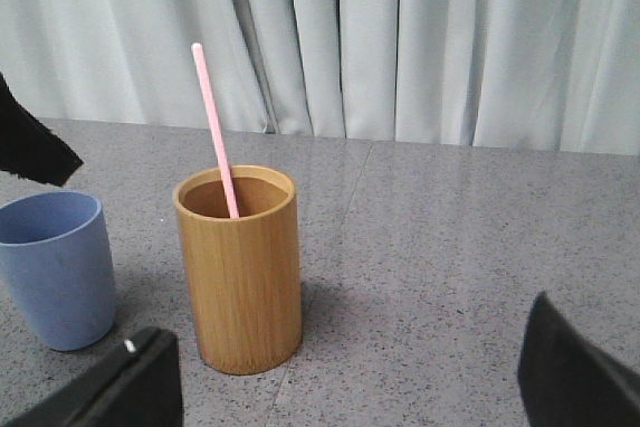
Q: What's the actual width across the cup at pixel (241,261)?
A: 7.6 cm.
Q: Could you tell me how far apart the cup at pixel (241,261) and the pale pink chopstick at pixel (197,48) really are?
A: 15.6 cm.
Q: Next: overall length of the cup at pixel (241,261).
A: 14.8 cm.
